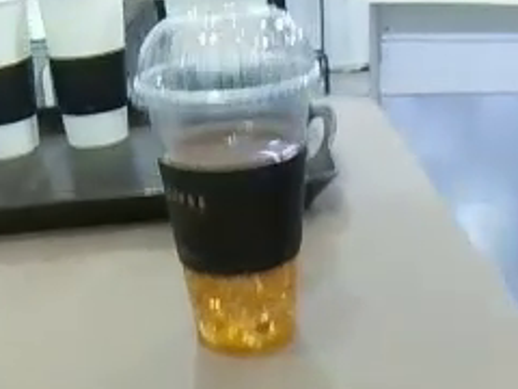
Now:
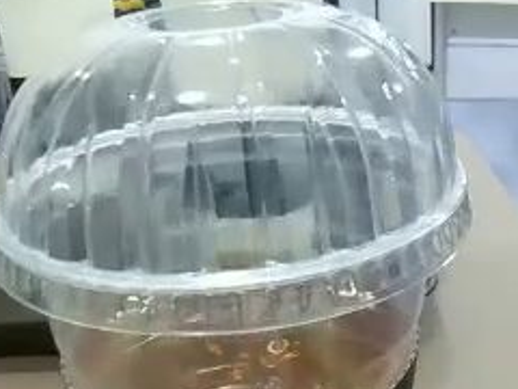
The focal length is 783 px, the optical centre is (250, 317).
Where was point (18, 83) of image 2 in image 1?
[59, 62]
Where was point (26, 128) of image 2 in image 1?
[154, 52]
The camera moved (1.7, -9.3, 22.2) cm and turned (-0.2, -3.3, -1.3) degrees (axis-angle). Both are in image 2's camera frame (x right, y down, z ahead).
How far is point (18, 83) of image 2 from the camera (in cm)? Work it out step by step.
In image 1: (59, 62)
Lens distortion: too large to triangulate
Depth by eye ~ 49.5 cm
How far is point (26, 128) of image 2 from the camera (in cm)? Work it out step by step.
In image 1: (154, 52)
Lens distortion: too large to triangulate
Depth by eye ~ 12.8 cm
